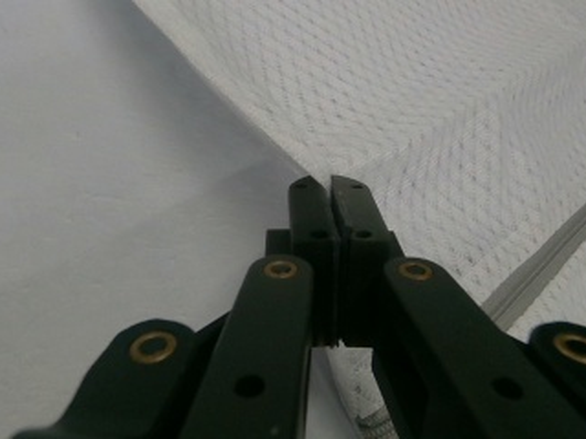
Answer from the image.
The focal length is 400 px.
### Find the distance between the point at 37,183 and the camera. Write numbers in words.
one hundred seven millimetres

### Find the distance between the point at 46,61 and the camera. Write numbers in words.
one hundred nineteen millimetres

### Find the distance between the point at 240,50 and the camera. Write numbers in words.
one hundred forty-one millimetres

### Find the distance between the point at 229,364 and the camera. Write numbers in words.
fifty-five millimetres

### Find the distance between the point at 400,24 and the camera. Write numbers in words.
one hundred eighty millimetres

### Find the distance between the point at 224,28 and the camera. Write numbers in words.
one hundred forty millimetres

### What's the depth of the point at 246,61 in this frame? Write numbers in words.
one hundred forty-one millimetres

